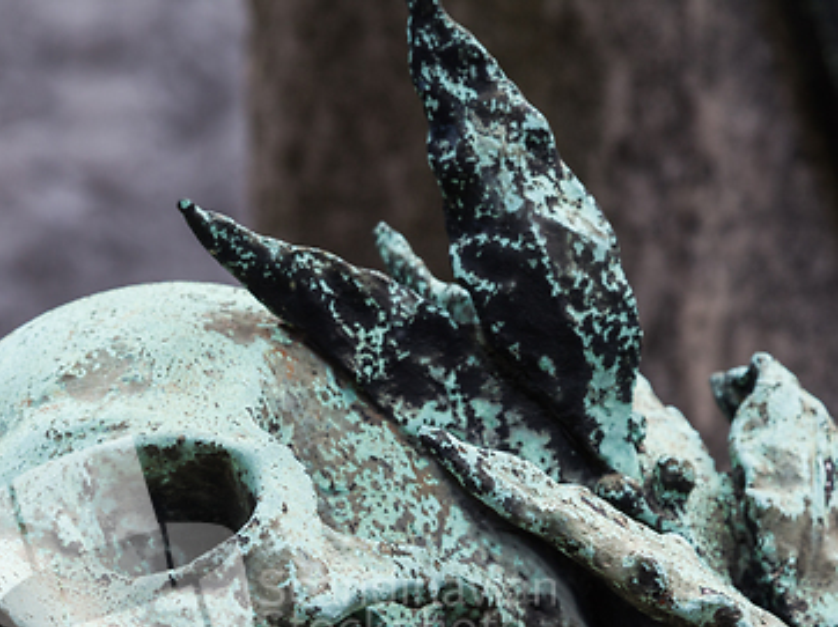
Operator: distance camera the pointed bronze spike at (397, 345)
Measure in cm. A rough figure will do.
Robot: 66 cm
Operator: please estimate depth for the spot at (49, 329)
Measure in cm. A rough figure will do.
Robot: 67 cm
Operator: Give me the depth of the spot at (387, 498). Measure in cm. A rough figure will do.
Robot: 65 cm
